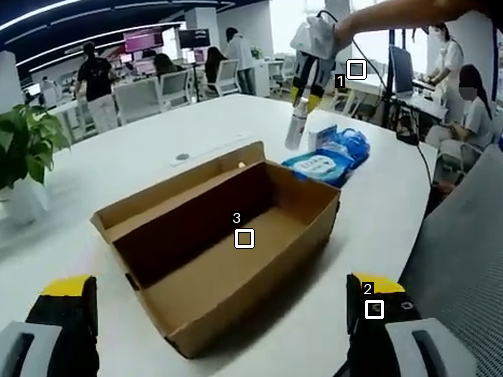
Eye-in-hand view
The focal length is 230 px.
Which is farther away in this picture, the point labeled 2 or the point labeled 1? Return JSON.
{"answer": "point labeled 1"}
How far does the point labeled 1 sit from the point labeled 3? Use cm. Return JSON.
{"answer_cm": 491.9}
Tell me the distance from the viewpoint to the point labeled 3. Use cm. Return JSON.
{"answer_cm": 36.9}
